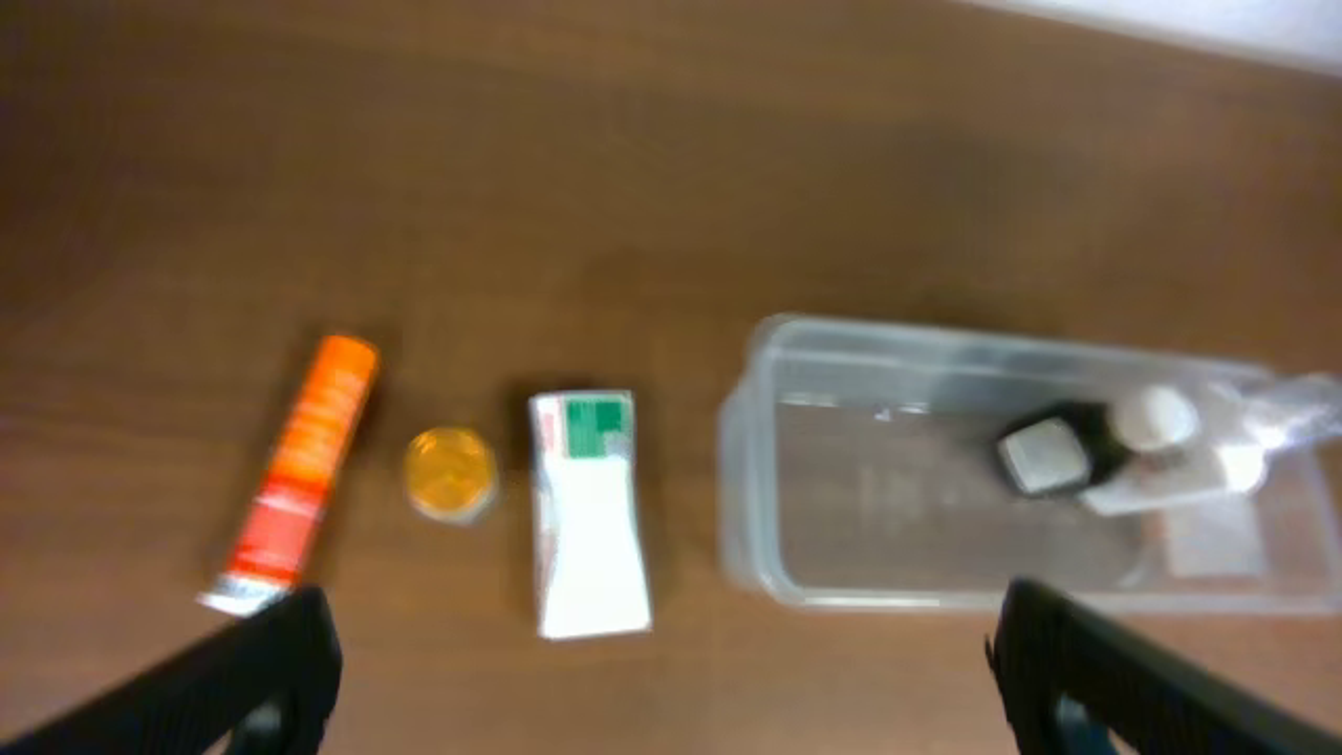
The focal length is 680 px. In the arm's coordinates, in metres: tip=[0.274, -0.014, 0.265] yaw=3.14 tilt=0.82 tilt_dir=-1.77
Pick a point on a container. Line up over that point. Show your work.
Container: pixel (877, 521)
Spot straight below the gripper: (561, 622)
Error right in the image: about 0.186 m
Error up in the image: about 0.059 m
Image right, in the arm's axes = (cos(yaw), sin(yaw)) = (cos(3.14), sin(3.14)) = (-1.000, 0.002)
Image up, in the arm's axes = (-sin(yaw), cos(yaw)) = (-0.002, -1.000)
Move = error right * image right + error up * image up = 0.186 * (-1.000, 0.002) + 0.059 * (-0.002, -1.000) = (-0.186, -0.059) m
Goal = tip + move = (0.274, -0.014) + (-0.186, -0.059) = (0.088, -0.073) m
Distance to move = sqrt((-0.186)^2 + (-0.059)^2) = 0.195 m
Lined up to begin with (within 0.02 m)? 0.195 >= 0.02, so no
